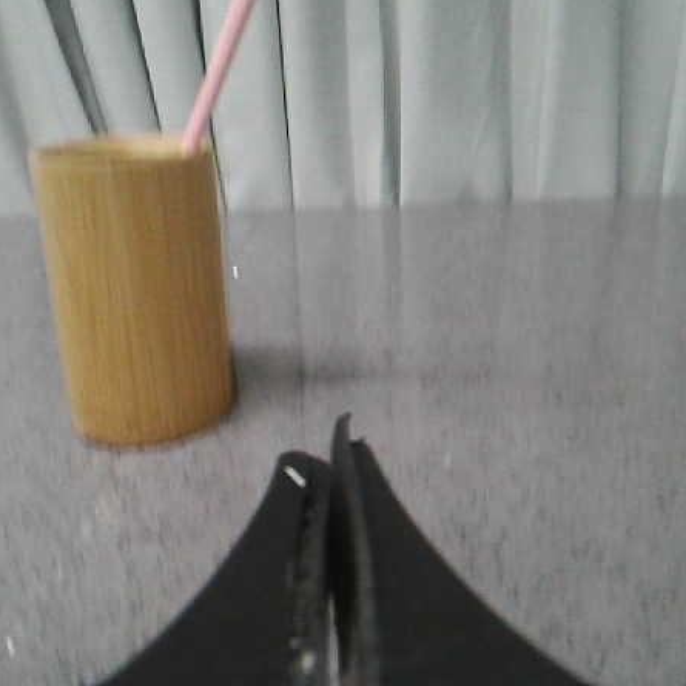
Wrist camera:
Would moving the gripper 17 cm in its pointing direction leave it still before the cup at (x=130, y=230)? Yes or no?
yes
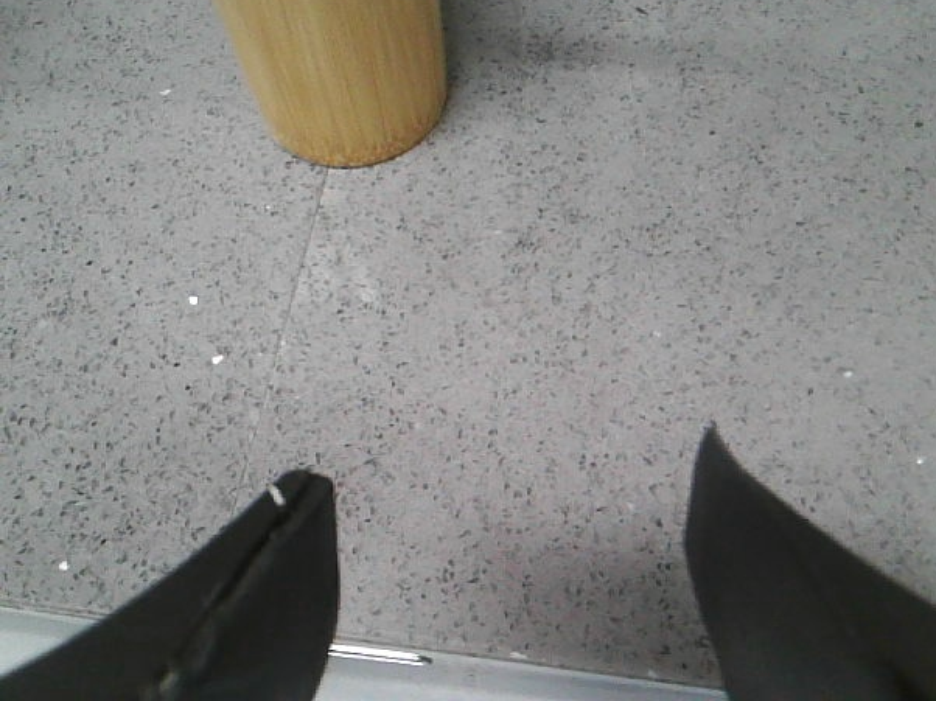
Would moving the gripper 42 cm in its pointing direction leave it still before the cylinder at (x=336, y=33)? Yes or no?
no
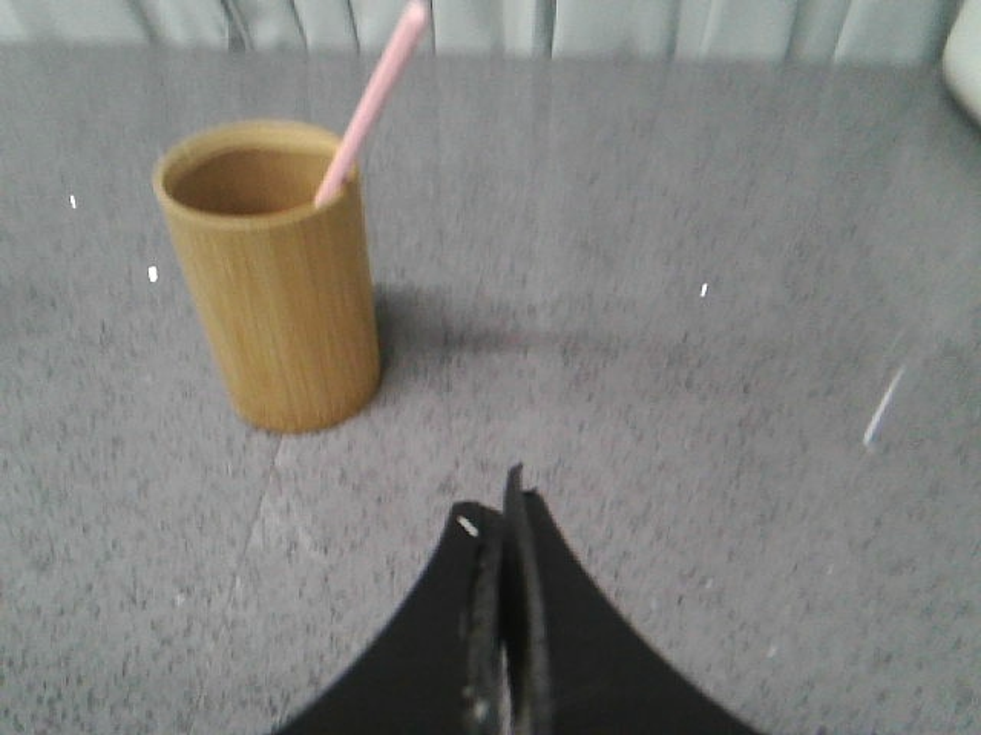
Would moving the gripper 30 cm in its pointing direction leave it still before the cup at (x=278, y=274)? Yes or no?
no
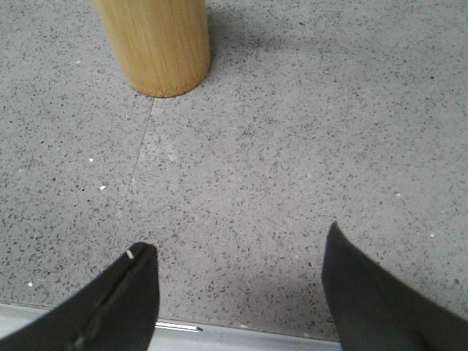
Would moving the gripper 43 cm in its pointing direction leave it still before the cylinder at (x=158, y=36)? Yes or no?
no
